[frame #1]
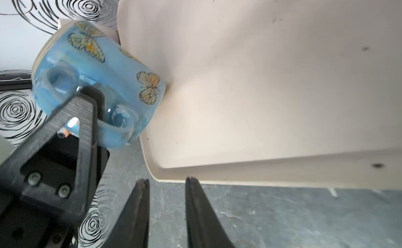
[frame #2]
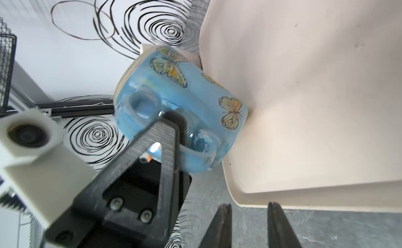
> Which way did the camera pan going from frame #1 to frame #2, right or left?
Left
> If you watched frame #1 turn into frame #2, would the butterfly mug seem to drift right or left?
Right
